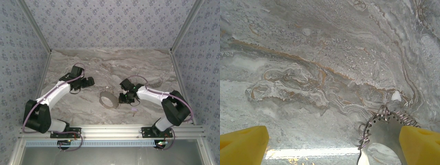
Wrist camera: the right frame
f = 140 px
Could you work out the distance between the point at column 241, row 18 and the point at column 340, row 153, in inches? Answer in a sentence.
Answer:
As the crow flies, the point at column 241, row 18 to the point at column 340, row 153 is 8.8 inches.
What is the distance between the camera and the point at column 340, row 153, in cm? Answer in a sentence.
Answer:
The point at column 340, row 153 lies at roughly 20.2 centimeters from the camera.
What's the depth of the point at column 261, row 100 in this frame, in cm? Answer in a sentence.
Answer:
The estimated depth of the point at column 261, row 100 from the camera is 16.6 centimeters.
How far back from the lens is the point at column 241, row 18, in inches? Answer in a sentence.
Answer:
The point at column 241, row 18 has a depth from the camera of 6.1 inches.
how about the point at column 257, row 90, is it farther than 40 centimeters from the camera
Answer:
Nope
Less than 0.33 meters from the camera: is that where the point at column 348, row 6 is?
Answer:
Yep
